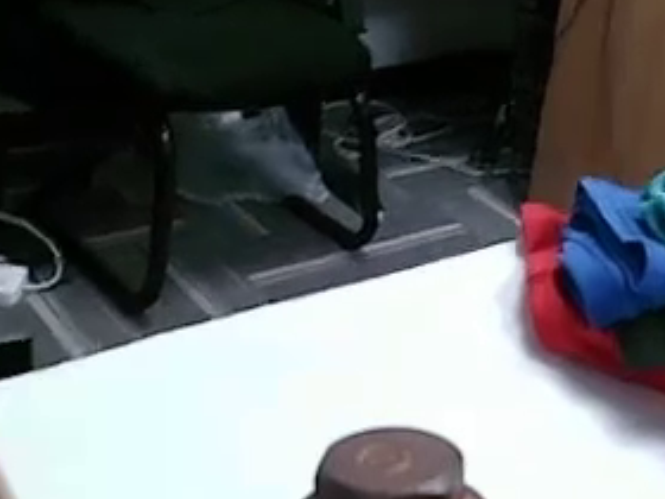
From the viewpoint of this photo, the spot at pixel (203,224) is 2.14 meters away.
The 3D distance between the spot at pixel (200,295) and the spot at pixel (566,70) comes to 0.84 meters.
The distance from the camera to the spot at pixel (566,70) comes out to 2.12 meters.
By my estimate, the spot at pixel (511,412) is 0.46 meters from the camera.
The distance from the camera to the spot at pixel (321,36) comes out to 1.90 meters.
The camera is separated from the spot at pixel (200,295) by 1.92 meters.
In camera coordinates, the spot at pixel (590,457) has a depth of 0.43 meters.
